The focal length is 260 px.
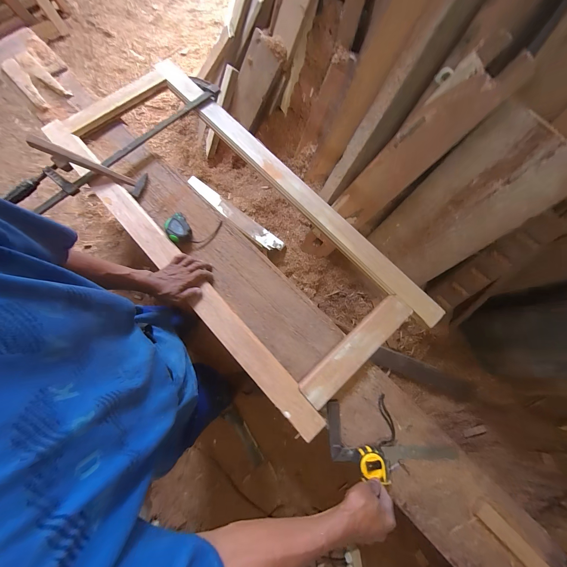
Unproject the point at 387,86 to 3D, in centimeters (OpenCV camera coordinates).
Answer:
(31.9, -60.6, 78.6)

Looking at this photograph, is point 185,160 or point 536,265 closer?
point 536,265

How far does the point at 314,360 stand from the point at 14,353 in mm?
559

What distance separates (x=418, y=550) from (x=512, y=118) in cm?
163.2

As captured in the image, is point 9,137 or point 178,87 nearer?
point 178,87

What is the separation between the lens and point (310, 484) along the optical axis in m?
1.135

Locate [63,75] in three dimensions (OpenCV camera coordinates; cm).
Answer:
(-70.8, -66.9, 82.0)

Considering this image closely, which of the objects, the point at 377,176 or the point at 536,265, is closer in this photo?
the point at 377,176

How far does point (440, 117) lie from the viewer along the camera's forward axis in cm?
69.5

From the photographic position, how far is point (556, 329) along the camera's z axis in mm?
874

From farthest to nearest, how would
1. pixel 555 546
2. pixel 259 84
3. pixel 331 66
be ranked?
pixel 259 84
pixel 331 66
pixel 555 546

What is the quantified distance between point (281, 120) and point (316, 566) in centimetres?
204.9

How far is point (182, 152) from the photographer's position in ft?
4.775

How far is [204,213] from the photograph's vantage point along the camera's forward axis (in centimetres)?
75.4

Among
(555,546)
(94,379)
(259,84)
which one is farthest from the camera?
(259,84)

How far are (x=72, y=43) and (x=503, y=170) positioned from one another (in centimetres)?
227.3

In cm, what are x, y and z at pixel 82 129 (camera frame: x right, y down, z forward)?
(-60.5, -46.5, 76.9)

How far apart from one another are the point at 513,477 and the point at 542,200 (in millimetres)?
1140

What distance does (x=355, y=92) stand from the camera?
88.3cm

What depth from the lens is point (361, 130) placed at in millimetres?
889

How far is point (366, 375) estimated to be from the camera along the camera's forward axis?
649 millimetres

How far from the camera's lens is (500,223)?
724 millimetres

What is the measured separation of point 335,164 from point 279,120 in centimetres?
42.7
